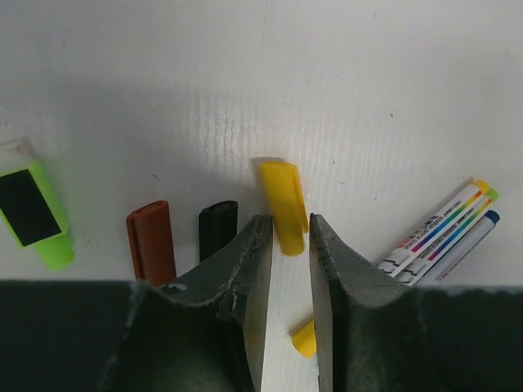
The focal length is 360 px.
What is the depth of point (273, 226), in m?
0.154
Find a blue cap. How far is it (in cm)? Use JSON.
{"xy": [490, 213], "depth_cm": 21.5}
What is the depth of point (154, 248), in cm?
12.5
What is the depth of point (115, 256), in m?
0.128
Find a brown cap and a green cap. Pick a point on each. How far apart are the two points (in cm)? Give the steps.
Brown cap: at (147, 222), depth ≈ 12.2 cm
Green cap: at (55, 249), depth ≈ 11.1 cm
Offset in the image plane ≈ 2.6 cm
Depth offset = 12.2 - 11.1 = 1.1 cm
Straight-line distance = √(offset in the image plane² + depth offset²) = √(2.6² + 1.1²) = 2.8 cm
